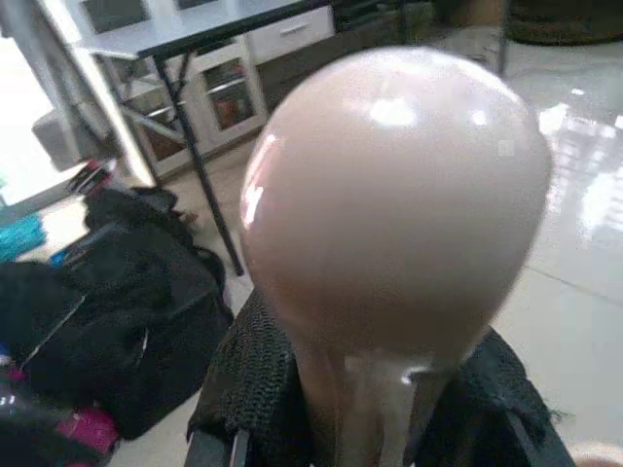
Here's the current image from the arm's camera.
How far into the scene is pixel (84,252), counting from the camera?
0.987 meters
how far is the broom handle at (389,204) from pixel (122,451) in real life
0.988 meters
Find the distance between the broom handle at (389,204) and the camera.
0.049 meters
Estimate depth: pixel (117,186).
1.110 meters
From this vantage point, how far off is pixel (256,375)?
0.057 meters
